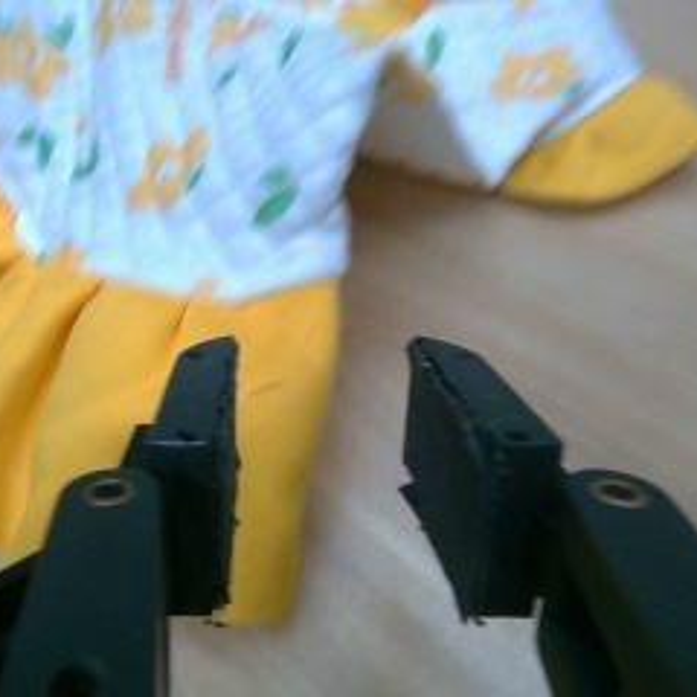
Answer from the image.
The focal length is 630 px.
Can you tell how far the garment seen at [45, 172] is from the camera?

20.8 centimeters.

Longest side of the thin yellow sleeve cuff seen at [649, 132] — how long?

5.6 centimeters.

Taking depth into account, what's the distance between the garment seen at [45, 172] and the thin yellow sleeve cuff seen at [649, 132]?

19.4 centimeters.

